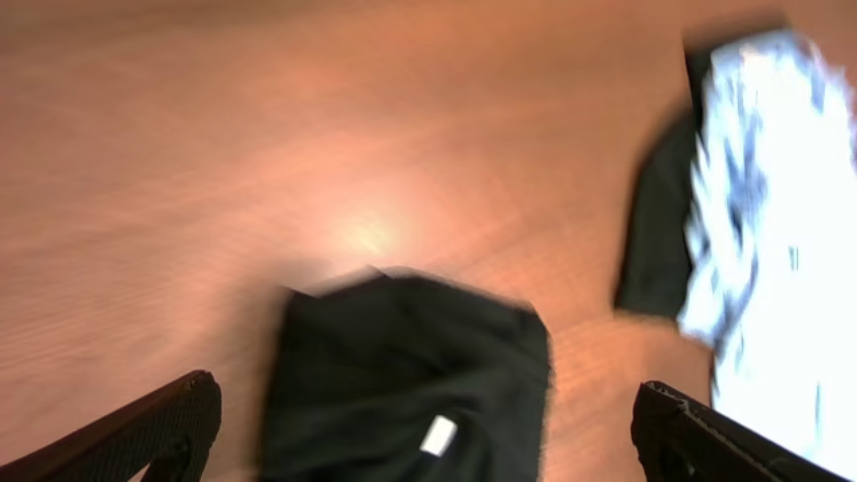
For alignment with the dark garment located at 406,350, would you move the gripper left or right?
My answer: left.
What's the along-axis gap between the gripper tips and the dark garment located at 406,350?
Approximately 19.6 centimeters.
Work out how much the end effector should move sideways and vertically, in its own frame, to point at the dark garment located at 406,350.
The gripper should go 1.8 centimeters left and 15.2 centimeters down.
